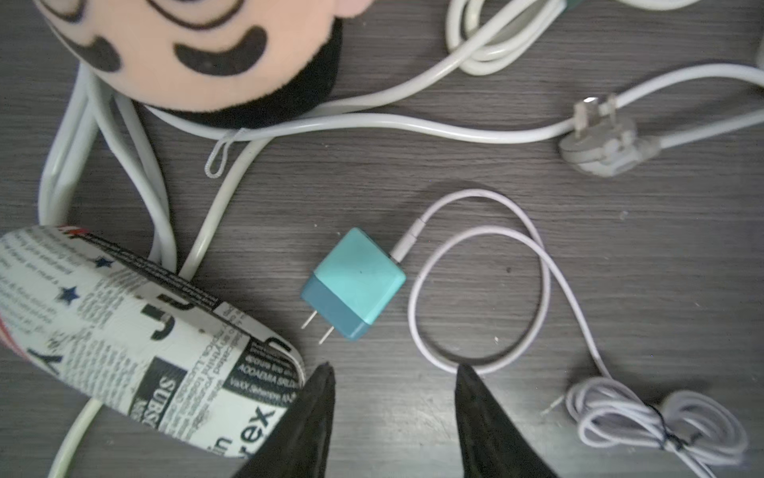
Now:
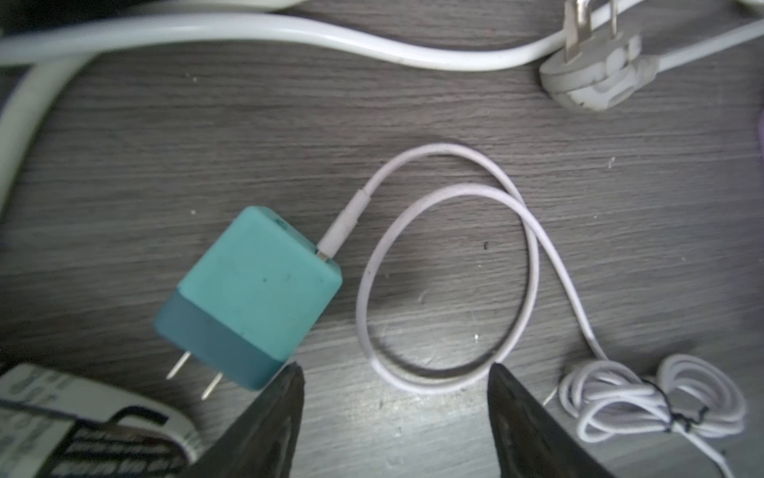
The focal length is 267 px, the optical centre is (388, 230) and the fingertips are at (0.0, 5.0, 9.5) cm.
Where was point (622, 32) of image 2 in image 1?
[621, 124]
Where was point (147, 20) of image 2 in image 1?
[305, 120]
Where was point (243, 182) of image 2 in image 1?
[346, 209]
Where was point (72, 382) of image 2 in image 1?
[246, 317]
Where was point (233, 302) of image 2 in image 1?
[341, 280]
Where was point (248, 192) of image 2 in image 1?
[348, 216]
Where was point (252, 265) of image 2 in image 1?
[353, 260]
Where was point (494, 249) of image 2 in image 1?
[515, 274]
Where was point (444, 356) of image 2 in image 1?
[469, 349]
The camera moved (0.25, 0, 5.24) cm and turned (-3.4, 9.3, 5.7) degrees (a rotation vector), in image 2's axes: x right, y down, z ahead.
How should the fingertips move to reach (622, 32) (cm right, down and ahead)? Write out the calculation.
Same point in image 1: (621, 124)
Lens distortion: small
Without the rotation = (621, 124) rotated by (3.4, -9.3, -5.7) degrees = (548, 100)
Disparity in x = 548 - 622 = -74 px
Pixels from centre = 548 - 388 = 160 px
Depth = (focal length · move right - pixels from centre · move ahead) / disparity = (267 · 0.25 - 160 · 5.24) / (-74) = (66.75 - 838.4) / (-74) = -771.65 / (-74) = 10.4 cm
Right of the camera ≈ 9.1 cm
Down from the camera ≈ -7.2 cm
Offset = (right, down, depth) - fingertips = (9.1, -7.2, 10.4) - (0.0, 5.0, 9.5) = (9.1, -12.2, 0.9) cm
Between the fingers? no
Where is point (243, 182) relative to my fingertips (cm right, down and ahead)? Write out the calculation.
Same point in image 1: (346, 209)
Lens distortion: small
Without the rotation = (346, 209) rotated by (3.4, -9.3, -5.7) degrees = (297, 198)
Disparity in x = 297 - 243 = 54 px
Pixels from centre = 297 - 388 = -91 px
Depth = (focal length · move right - pixels from centre · move ahead) / disparity = (267 · 0.25 - (-91) · 5.24) / 54 = (66.75 - (-476.84)) / 54 = 543.59 / 54 = 10.1 cm
Right of the camera = (x - centre x) · depth / focal length = (243 - 388) · 10.1 / 267 = -5.5 cm
Down from the camera = (y - centre y) · depth / focal length = (182 - 230) · 10.1 / 267 = -1.8 cm
Offset = (right, down, depth) - fingertips = (-5.5, -1.8, 10.1) - (0.0, 5.0, 9.5) = (-5.5, -6.8, 0.6) cm
Between the fingers? no
